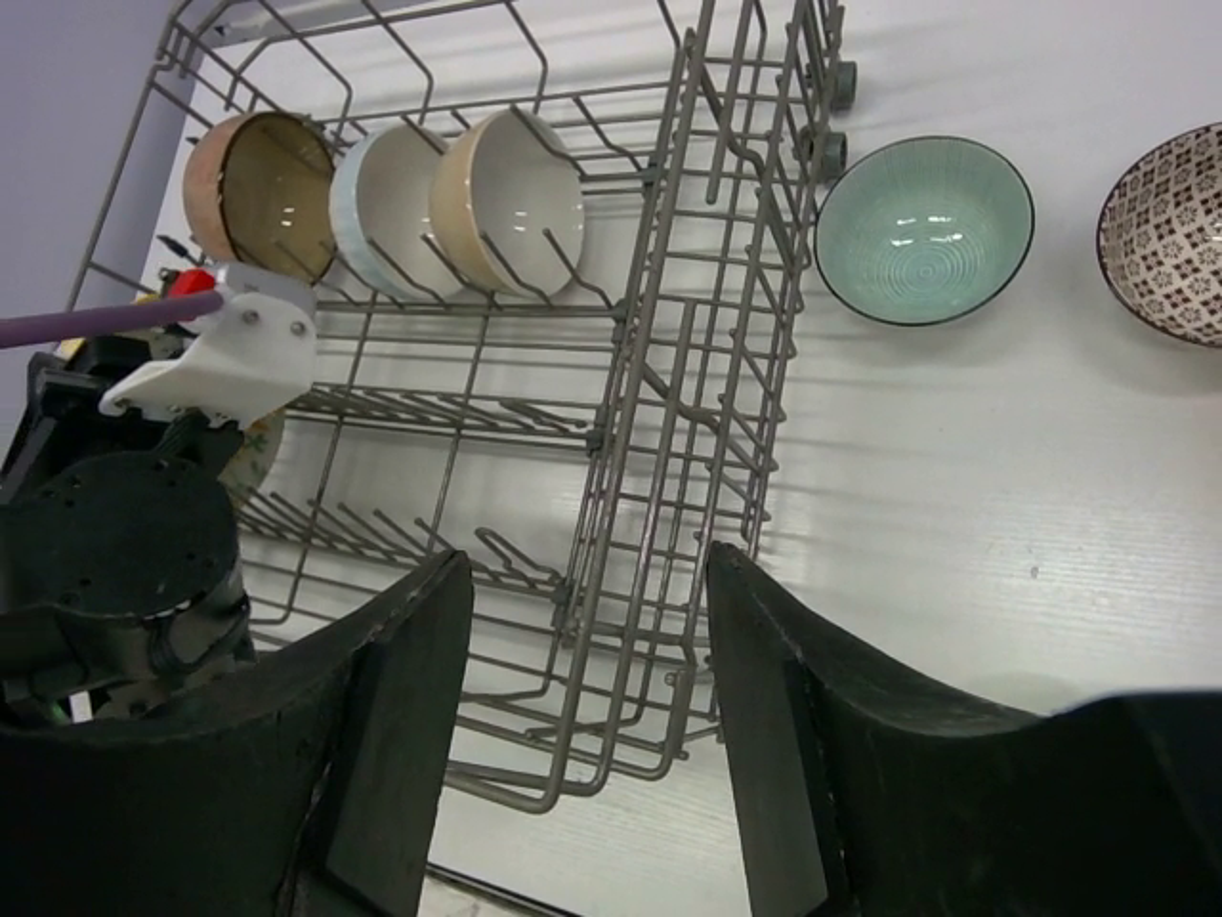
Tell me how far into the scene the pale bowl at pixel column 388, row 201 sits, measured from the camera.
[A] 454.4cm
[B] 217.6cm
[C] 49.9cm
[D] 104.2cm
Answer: C
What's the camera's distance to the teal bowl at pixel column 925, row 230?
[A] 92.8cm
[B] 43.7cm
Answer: B
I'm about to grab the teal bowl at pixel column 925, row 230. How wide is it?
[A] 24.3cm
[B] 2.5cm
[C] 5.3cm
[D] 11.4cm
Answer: D
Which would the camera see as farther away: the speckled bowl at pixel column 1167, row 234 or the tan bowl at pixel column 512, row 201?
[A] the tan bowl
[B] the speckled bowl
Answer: A
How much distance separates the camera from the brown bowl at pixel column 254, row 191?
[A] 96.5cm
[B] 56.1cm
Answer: B
